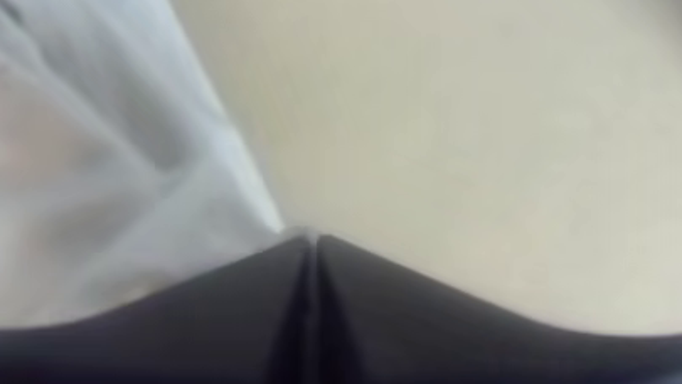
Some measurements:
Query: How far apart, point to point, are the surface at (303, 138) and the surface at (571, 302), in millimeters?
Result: Straight line: 99 millimeters.
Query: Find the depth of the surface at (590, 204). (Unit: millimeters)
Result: Depth: 181 millimeters.
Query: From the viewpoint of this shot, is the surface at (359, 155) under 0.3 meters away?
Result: Yes
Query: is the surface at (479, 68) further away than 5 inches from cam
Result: Yes
